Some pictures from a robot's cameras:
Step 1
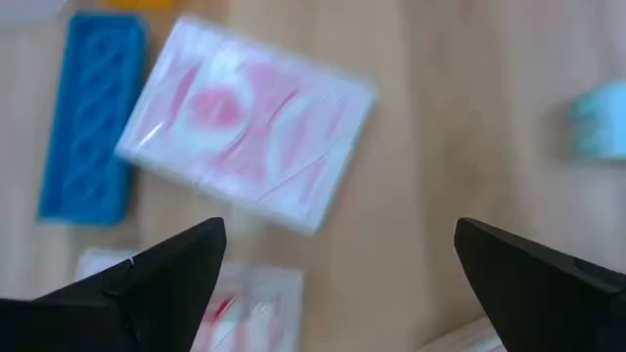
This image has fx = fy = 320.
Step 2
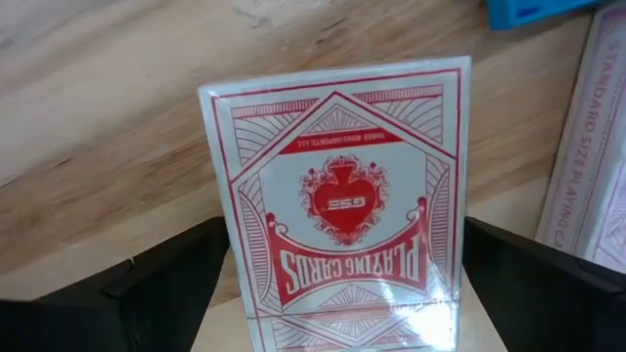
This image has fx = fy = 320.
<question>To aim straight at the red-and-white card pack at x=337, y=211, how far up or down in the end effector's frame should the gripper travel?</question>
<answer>0.8 in up in the tool frame.</answer>
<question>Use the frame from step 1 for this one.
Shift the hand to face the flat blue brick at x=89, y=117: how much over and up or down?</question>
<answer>Go 4.4 in left and 1.3 in up.</answer>
